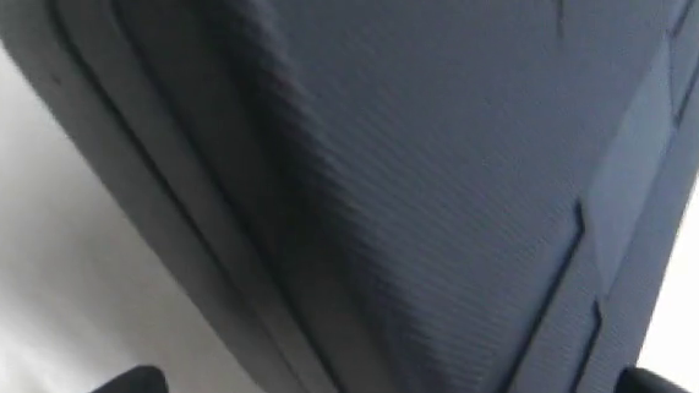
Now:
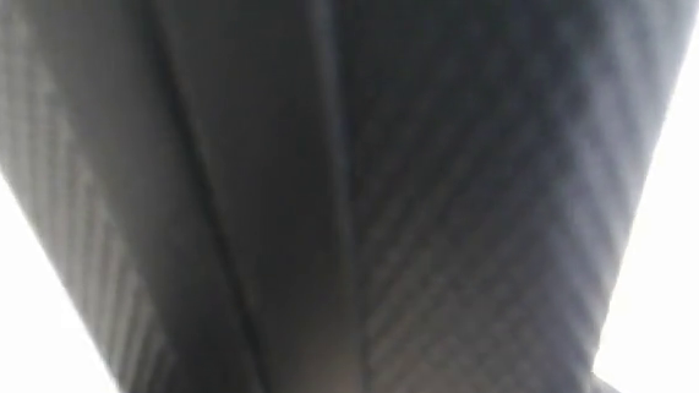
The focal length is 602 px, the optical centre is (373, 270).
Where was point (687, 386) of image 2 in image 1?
out of view
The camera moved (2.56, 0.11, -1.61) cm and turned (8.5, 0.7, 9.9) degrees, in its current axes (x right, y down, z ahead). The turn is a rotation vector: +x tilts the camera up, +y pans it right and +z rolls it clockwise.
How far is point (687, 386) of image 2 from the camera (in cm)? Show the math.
In image 1: out of view, so can't triangulate
Depth ≈ 40.1 cm
